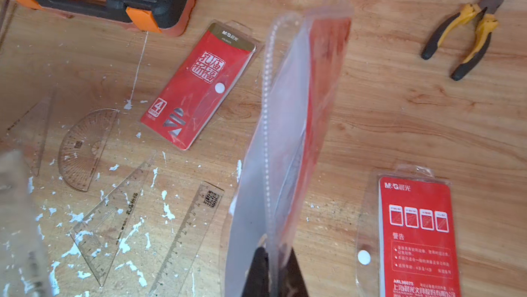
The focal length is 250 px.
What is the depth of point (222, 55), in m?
0.346
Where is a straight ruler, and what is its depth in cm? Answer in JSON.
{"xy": [175, 263], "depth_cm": 27.2}
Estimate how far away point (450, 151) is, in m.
0.303
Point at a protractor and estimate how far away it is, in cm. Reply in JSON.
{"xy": [85, 149], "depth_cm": 31.7}
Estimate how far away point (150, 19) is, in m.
0.332
